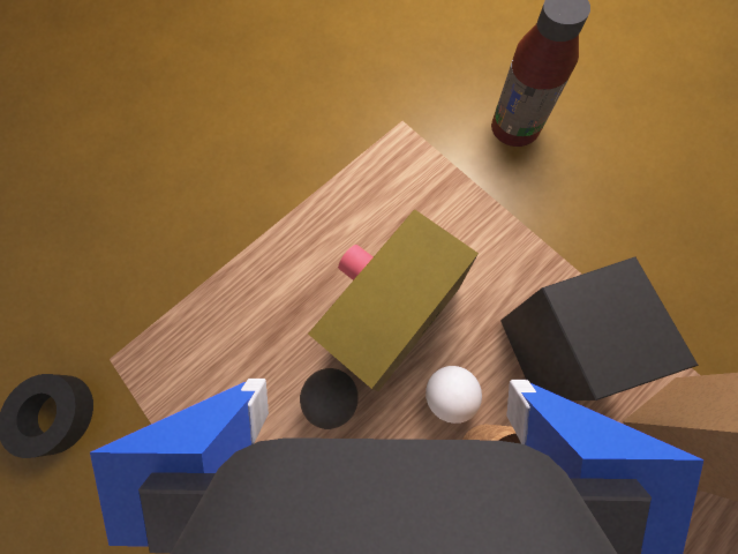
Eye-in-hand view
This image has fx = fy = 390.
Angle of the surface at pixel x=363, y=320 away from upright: 90°
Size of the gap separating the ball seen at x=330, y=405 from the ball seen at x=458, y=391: 50mm
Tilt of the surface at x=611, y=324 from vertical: 90°
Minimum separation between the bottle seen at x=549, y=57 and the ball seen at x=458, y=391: 213mm
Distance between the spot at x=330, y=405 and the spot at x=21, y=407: 249mm
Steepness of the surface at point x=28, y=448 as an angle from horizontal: 0°
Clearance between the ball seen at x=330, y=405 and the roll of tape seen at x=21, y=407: 177mm
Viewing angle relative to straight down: 18°
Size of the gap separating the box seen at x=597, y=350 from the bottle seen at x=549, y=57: 147mm
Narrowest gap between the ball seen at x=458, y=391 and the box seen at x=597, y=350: 39mm
